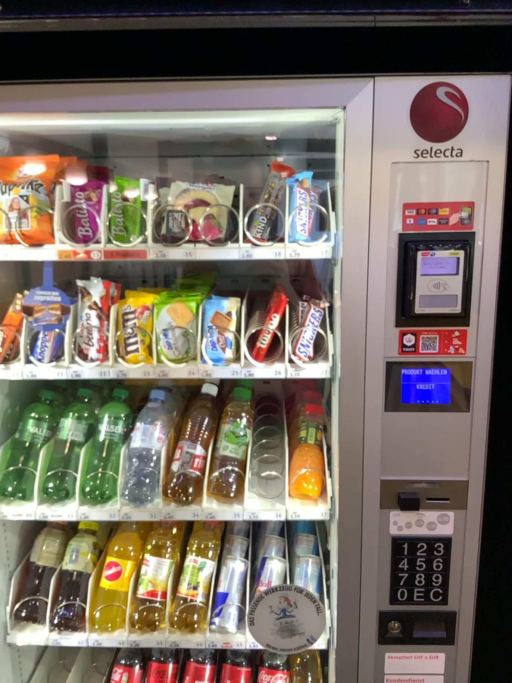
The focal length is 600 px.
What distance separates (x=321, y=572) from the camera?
122 cm

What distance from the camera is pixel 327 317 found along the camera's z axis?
104cm

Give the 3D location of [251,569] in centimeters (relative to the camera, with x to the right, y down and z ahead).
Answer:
(-1, 49, 129)

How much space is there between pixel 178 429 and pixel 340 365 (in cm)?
47

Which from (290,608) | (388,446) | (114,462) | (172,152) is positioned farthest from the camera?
(172,152)

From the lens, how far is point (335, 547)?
0.95 meters

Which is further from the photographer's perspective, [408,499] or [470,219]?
[408,499]

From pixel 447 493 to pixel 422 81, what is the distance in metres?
0.60

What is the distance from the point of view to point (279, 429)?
145cm

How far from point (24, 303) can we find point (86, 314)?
11 cm

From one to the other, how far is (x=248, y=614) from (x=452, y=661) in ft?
1.11

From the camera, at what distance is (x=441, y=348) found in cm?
88

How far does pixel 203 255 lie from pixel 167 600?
0.73 metres

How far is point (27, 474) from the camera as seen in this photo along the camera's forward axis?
114 centimetres

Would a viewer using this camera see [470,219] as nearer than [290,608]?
Yes

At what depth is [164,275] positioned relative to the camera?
134 centimetres

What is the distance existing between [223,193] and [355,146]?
0.31 meters

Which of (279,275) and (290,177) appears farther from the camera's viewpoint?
(279,275)

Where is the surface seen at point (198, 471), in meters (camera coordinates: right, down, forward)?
(-0.11, 0.25, 1.15)

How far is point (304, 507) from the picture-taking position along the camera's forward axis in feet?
3.69

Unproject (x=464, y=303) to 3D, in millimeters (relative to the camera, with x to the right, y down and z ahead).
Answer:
(299, -55, 866)

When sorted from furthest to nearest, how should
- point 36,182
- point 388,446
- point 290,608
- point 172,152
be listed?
point 172,152 → point 36,182 → point 290,608 → point 388,446

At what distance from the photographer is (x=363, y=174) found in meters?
0.82
